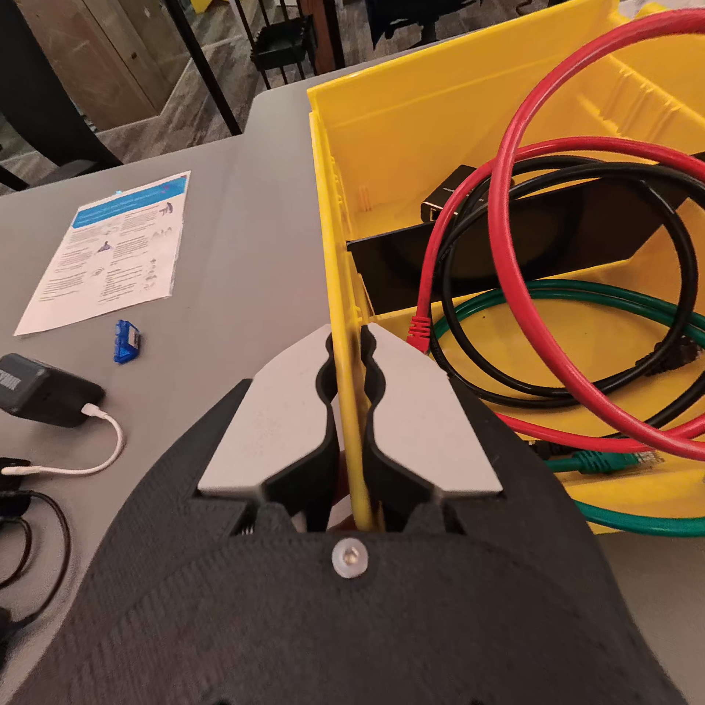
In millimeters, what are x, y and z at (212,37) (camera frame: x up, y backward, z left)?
(3348, -3141, 1492)

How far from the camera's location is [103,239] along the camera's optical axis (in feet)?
1.511

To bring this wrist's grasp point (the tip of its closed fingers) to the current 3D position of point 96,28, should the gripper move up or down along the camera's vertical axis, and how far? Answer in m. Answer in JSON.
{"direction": "up", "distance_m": 2.123}

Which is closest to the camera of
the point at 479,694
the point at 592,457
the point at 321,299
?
the point at 479,694

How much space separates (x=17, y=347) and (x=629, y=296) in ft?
2.074

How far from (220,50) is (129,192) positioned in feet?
12.028

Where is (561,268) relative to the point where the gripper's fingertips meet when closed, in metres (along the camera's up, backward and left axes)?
(0.047, -0.062, -0.145)

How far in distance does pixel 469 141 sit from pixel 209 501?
0.311 metres

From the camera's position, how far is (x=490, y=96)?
0.744 feet

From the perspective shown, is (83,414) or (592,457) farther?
(83,414)

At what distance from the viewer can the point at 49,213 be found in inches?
21.24

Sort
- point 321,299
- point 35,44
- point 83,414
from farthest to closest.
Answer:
point 35,44, point 83,414, point 321,299

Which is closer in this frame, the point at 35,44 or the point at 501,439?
the point at 501,439

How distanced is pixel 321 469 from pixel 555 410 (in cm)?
16.4

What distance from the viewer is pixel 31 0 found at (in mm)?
1838

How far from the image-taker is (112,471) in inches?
10.65

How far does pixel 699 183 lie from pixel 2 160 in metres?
4.563

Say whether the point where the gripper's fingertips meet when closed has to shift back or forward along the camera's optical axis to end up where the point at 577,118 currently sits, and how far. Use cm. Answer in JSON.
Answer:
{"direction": "forward", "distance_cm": 8.9}

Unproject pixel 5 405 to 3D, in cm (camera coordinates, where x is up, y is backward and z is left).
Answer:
(-4.6, -25.8, 30.3)

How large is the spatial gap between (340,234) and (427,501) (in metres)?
0.141

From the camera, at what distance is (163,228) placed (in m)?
0.442

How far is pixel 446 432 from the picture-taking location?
0.076m

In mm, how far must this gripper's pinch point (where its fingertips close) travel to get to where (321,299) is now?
131

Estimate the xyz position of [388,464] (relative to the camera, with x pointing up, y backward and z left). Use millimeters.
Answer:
(-26, -68, -8)

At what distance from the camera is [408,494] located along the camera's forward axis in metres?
0.067

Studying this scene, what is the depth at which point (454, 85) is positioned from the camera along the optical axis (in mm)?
220
